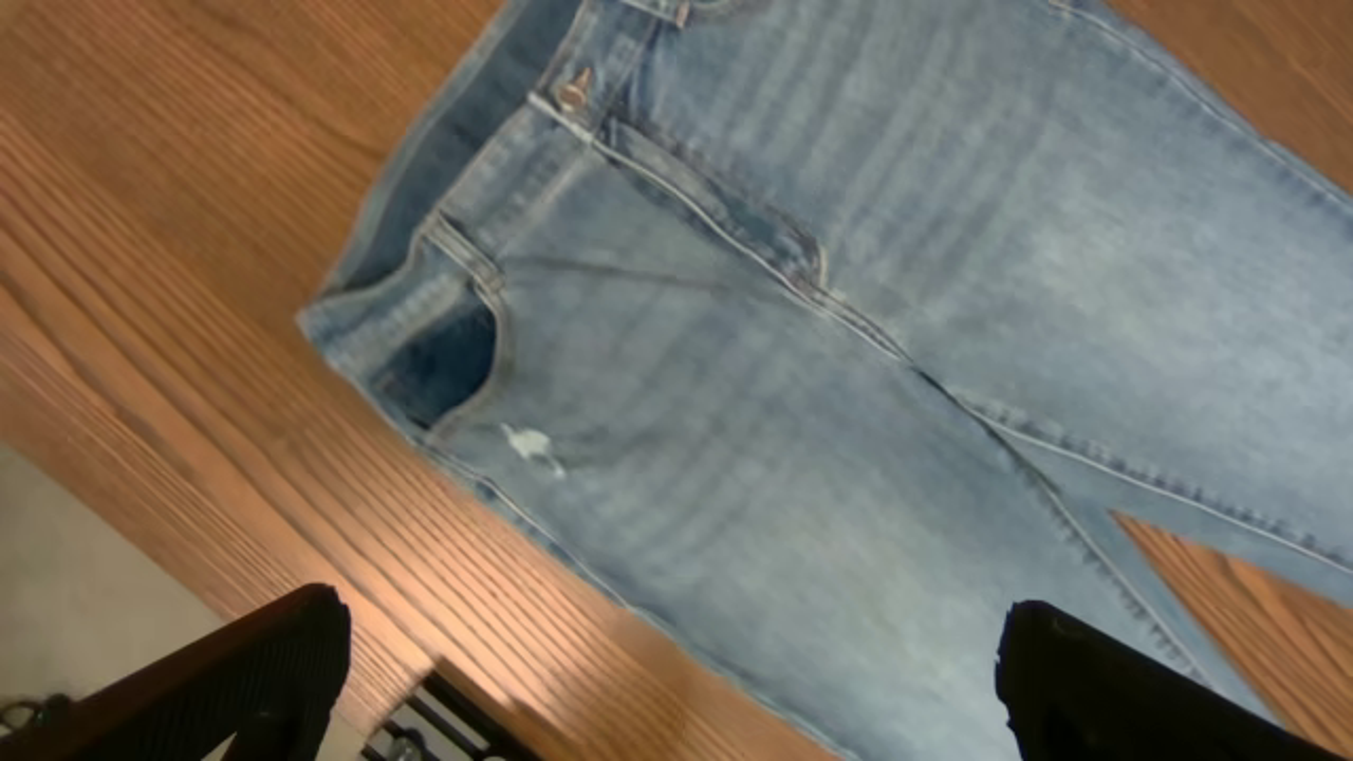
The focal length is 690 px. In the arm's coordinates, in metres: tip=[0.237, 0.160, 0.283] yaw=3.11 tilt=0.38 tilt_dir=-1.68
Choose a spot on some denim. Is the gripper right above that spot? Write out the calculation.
Denim: pixel (838, 288)
Where the gripper would land: (661, 403)
Offset right in the picture ≈ 0.098 m
Offset up in the picture ≈ 0.065 m
Picture right, in the arm's axes = (cos(yaw), sin(yaw)) = (cos(3.11), sin(3.11)) = (-1.000, 0.032)
Picture up, in the arm's axes = (-sin(yaw), cos(yaw)) = (-0.032, -1.000)
Move = offset right · picture right + offset up · picture up = 0.098 · (-1.000, 0.032) + 0.065 · (-0.032, -1.000) = (-0.100, -0.062) m
New position = tip + move = (0.237, 0.160) + (-0.100, -0.062) = (0.137, 0.098) m
Distance to move = √((-0.100)² + (-0.062)²) = 0.118 m
Lined up (within 0.02 m)? 0.118 ≥ 0.02, so no
